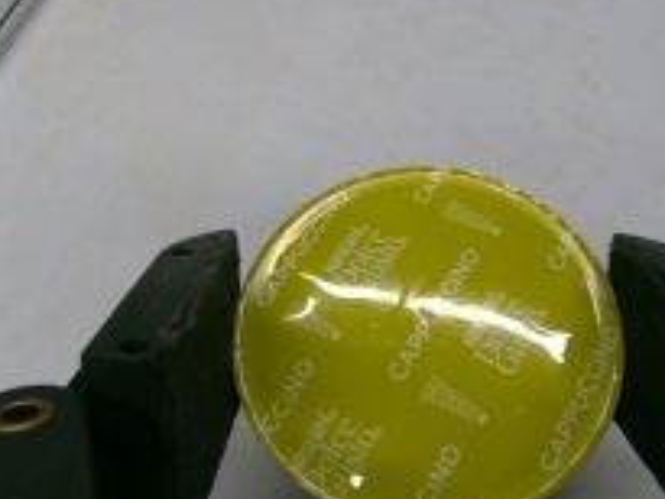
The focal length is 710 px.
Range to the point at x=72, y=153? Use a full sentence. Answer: Relative to the camera, the point at x=72, y=153 sits at a depth of 0.16 m.
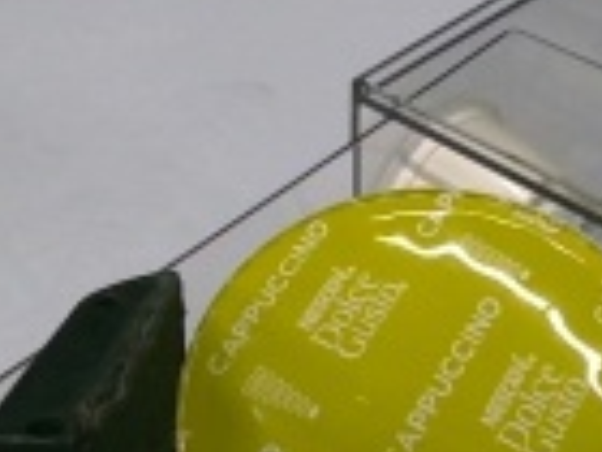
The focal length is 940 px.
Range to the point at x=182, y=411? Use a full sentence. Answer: Relative to the camera, the point at x=182, y=411 sits at a depth of 0.09 m.
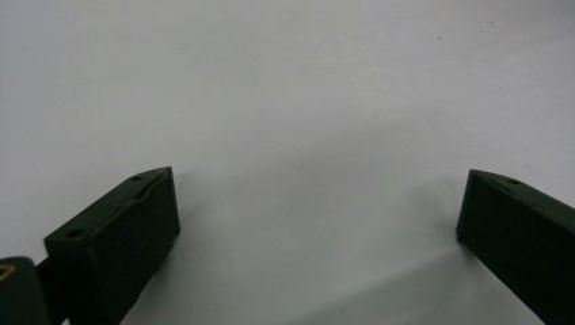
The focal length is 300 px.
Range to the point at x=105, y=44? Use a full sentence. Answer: Relative to the camera, the point at x=105, y=44 sits at a depth of 0.16 m.
